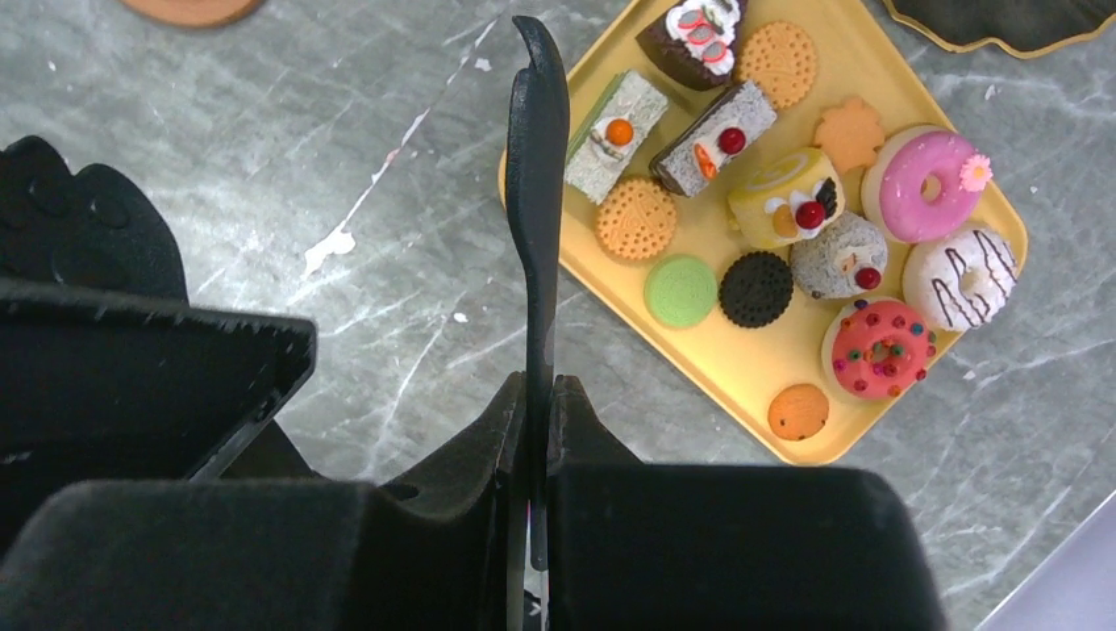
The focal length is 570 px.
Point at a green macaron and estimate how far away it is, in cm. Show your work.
Pixel: (679, 291)
Edges: (654, 317), (707, 264)
Apparent size = √((707 − 654)² + (317 − 264)²) = 75 px
Physical size ≈ 4.6 cm
Depth = focal length × physical size / apparent size = 570 × 4.6 / 75 = 35.0 cm
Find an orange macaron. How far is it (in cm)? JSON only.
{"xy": [799, 412], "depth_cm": 39.0}
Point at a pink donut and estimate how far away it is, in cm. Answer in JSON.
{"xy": [927, 184], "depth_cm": 34.4}
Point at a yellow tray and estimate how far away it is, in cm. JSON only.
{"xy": [737, 381], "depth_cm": 38.1}
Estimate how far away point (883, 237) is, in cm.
34.1
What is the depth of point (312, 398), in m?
0.34
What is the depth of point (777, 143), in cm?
34.1
